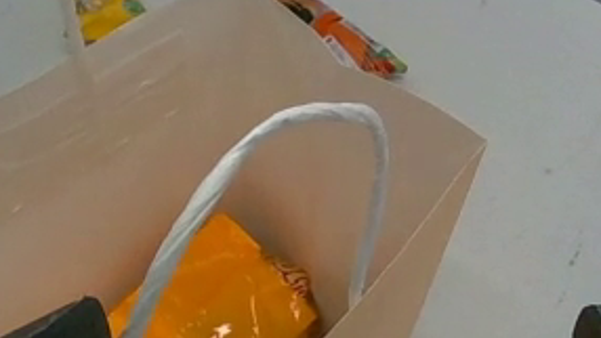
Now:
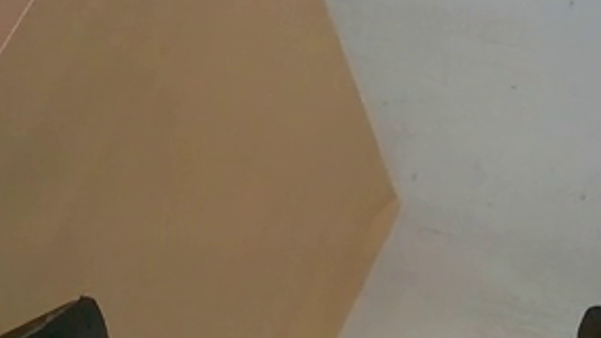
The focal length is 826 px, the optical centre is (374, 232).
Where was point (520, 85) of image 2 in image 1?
out of view
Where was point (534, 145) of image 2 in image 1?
out of view
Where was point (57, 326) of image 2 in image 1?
on the gripper
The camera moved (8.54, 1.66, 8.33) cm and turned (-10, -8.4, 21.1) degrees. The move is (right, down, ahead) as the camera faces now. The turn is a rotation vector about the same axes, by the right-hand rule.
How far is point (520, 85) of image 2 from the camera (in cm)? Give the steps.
In image 1: out of view, so can't triangulate
Depth by eye ≈ 42.0 cm
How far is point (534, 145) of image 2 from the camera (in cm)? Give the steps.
In image 1: out of view, so can't triangulate
Depth by eye ≈ 40.7 cm
